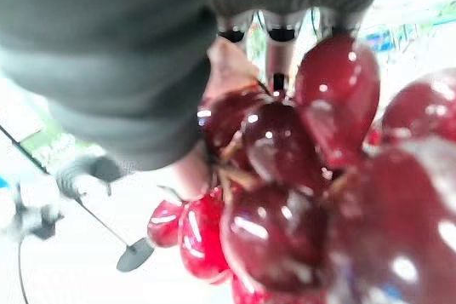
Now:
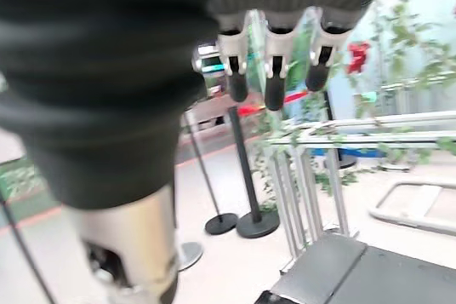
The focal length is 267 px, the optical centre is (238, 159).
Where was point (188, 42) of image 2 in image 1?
on the gripper
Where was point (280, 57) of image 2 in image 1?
on the gripper
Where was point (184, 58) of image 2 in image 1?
on the gripper
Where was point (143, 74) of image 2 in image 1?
on the gripper
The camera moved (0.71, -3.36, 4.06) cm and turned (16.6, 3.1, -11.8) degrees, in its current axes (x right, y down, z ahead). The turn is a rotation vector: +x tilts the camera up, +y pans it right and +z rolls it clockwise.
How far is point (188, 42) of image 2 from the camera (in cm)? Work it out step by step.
Same point in image 1: it moves with the camera, so can't triangulate
Estimated depth ≈ 6.0 cm
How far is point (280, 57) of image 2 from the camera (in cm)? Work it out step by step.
Same point in image 1: it moves with the camera, so can't triangulate
Estimated depth ≈ 14.5 cm
